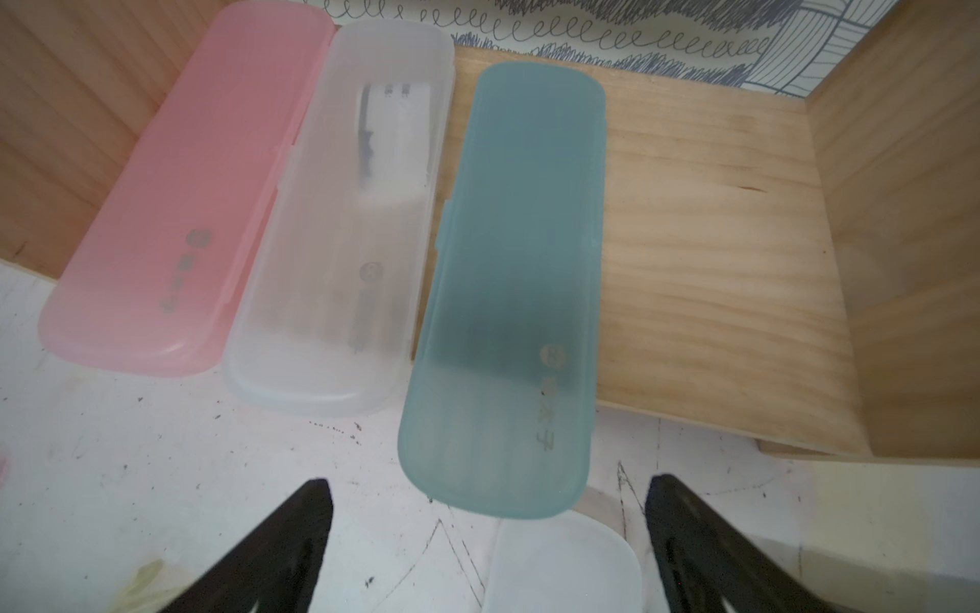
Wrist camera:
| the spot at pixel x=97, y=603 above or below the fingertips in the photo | Below |
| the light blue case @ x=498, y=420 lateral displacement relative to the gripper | Right 0.4 cm |
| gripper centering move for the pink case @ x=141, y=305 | Left 14.5 cm, up 2.2 cm |
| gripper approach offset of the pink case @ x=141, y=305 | 6.4 cm |
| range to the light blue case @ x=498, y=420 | 13.1 cm |
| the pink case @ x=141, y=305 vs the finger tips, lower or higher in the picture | Higher |
